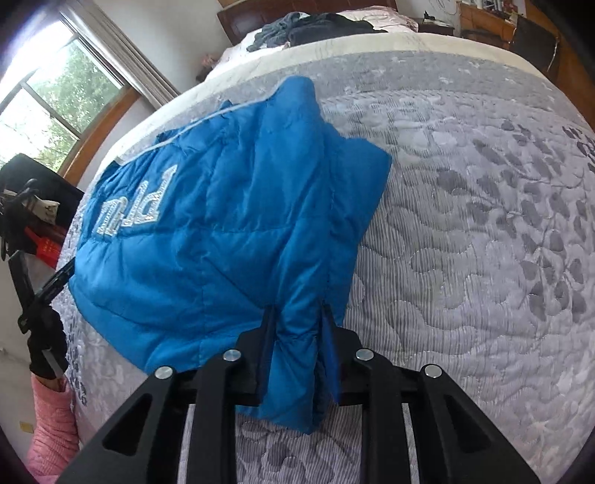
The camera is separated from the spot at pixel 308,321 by 10.5 cm.
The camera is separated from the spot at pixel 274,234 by 11.0 cm.
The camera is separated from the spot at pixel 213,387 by 5.8 cm.
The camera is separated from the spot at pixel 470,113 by 14.2 cm.
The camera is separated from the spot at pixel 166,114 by 42.8 cm.
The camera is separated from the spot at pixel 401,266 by 12.7 cm.
